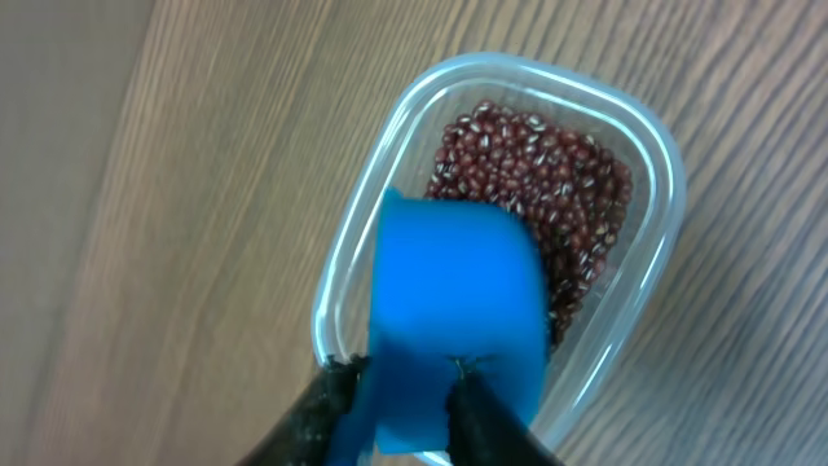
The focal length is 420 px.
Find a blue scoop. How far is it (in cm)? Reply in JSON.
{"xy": [458, 290], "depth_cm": 11.0}
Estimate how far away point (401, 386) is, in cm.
10.1
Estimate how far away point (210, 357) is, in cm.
31.0
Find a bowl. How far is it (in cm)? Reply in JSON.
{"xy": [527, 84], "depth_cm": 15.7}
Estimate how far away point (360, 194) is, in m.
0.178
